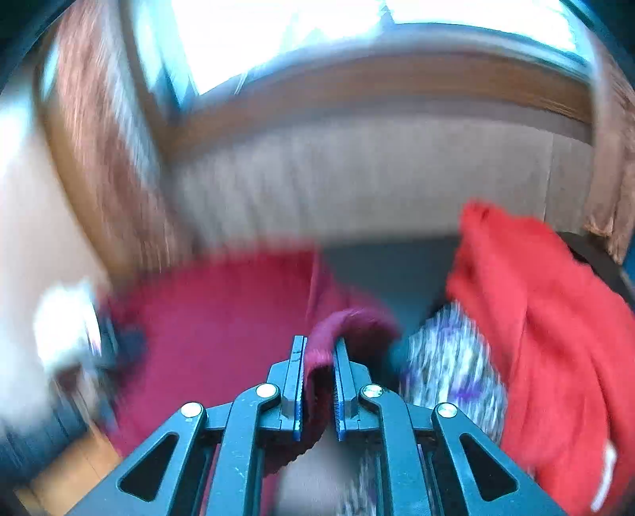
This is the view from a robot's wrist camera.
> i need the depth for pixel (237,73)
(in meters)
0.410 meters
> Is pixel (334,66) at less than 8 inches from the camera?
no
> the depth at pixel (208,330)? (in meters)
0.256 meters
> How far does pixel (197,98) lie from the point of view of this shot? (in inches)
16.8 inches
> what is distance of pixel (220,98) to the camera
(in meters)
0.439 meters
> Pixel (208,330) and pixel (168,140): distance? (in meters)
0.525 meters
